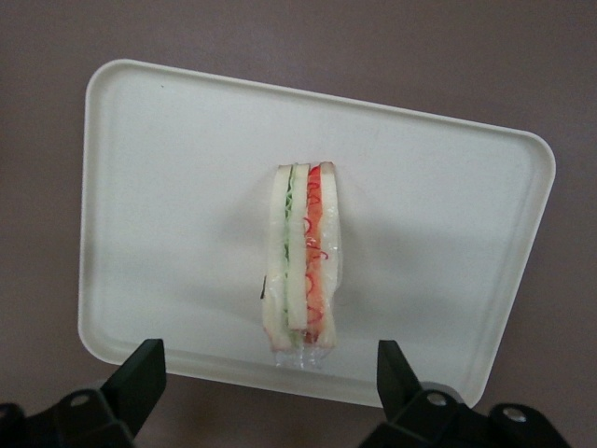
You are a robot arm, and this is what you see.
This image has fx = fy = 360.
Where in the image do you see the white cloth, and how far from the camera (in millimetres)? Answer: I can't tell, because I don't see any white cloth.
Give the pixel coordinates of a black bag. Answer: I'd need a view that shows the black bag, and this one doesn't.
